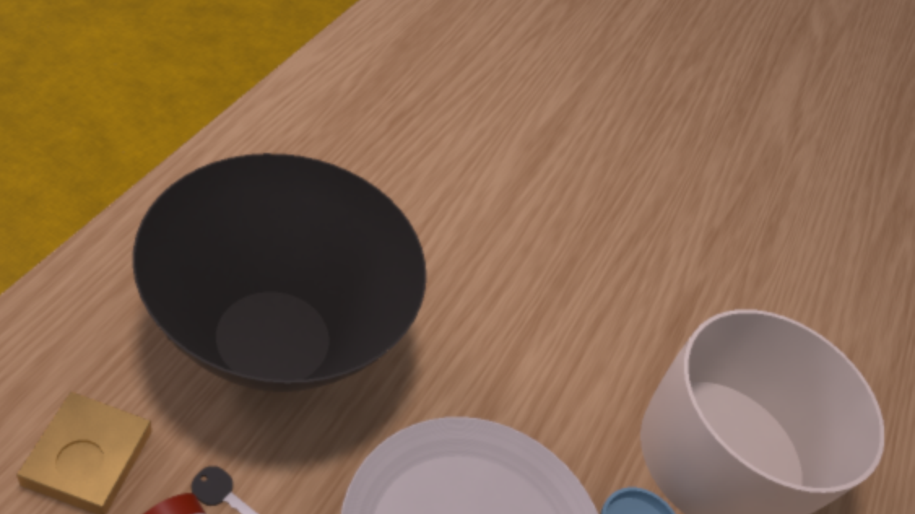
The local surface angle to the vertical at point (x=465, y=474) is 90°.
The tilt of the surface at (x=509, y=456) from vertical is 53°.
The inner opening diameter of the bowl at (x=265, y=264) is 7in.
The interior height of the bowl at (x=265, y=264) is 4in.
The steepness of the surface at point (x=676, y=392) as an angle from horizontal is 88°.
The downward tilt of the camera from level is 48°.
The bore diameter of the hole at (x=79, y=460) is 1in.
